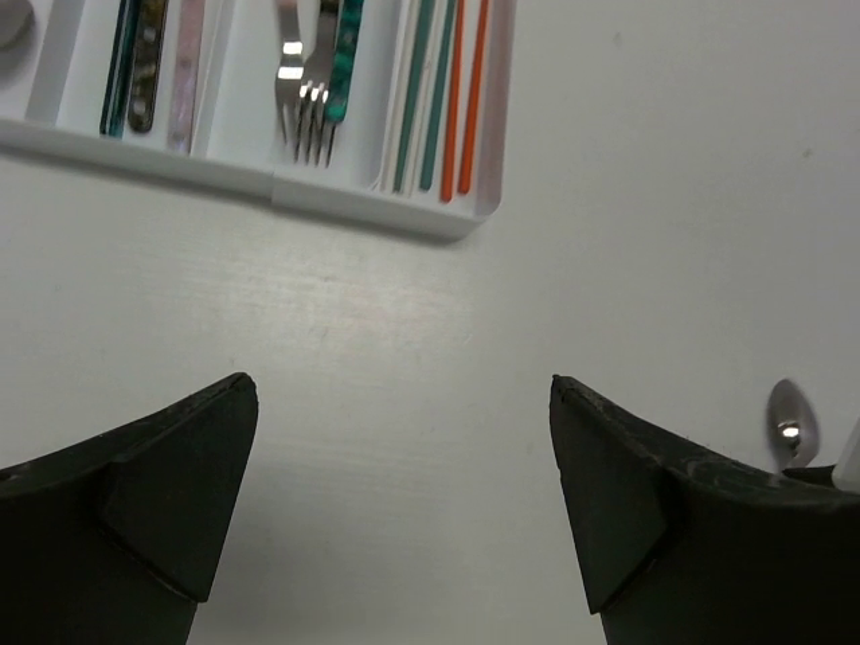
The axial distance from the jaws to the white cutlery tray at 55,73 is 21.2 centimetres.
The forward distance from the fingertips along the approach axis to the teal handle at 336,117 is 21.2 centimetres.
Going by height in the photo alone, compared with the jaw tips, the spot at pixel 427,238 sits higher.
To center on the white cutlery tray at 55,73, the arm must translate left.
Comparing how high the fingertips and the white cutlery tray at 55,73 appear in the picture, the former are lower.
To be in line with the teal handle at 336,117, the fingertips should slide 4.6 centimetres left.
